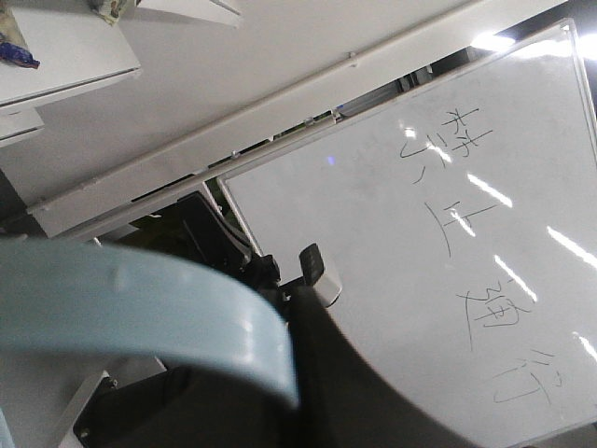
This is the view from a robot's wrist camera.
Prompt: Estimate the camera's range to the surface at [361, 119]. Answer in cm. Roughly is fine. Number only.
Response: 110

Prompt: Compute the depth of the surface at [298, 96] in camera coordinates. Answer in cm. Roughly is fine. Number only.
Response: 139

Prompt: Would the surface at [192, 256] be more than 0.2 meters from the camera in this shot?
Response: yep

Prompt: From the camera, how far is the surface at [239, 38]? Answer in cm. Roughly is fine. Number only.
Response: 129

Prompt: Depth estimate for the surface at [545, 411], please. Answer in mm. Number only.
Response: 1378

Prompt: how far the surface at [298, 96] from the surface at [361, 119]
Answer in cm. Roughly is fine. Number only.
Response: 35

